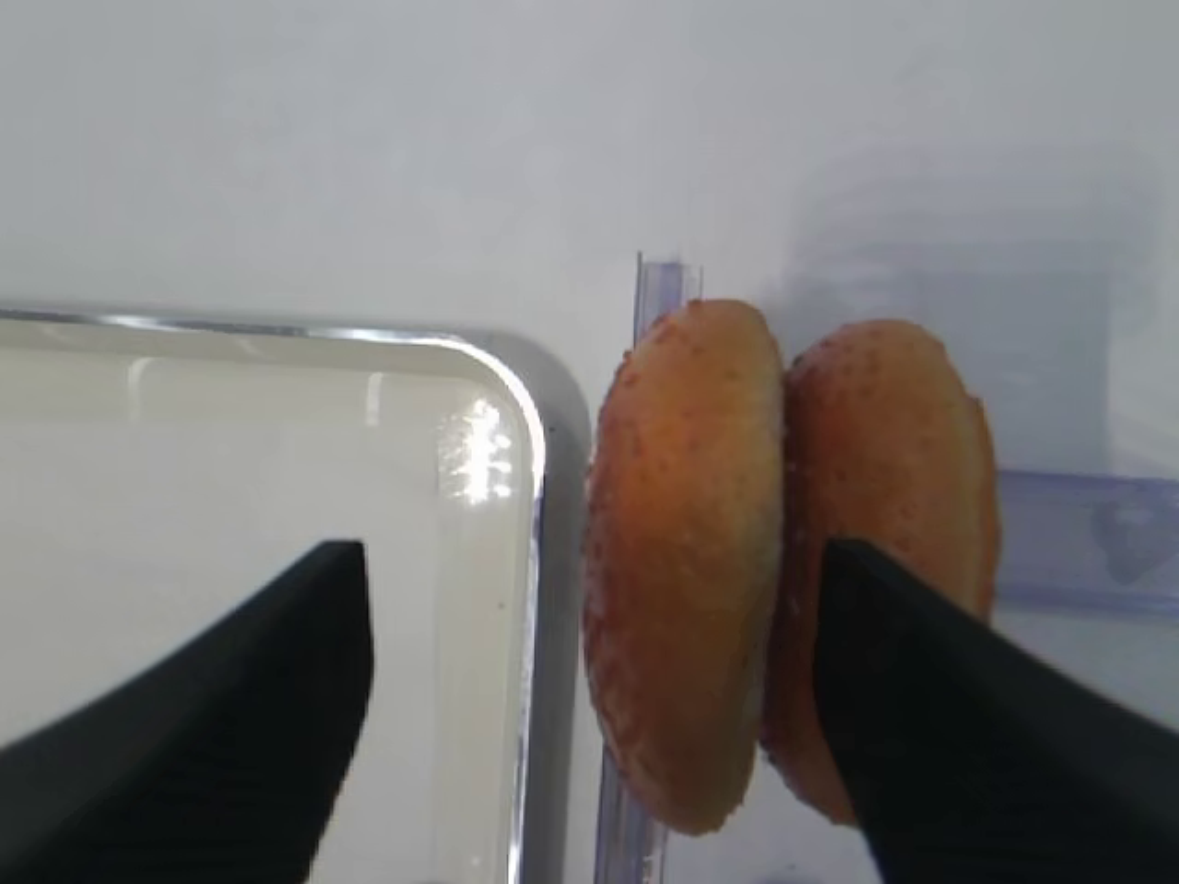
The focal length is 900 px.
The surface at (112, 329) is 0.017m above the tabletop.
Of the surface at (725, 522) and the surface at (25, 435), the surface at (25, 435) is lower.
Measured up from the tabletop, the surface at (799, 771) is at 0.080m.
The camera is 0.235m above the tabletop.
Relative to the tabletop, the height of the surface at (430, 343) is 0.022m.
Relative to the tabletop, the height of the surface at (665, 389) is 0.097m.
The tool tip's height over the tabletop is 0.114m.
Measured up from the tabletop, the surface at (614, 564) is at 0.101m.
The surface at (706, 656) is 0.112m above the tabletop.
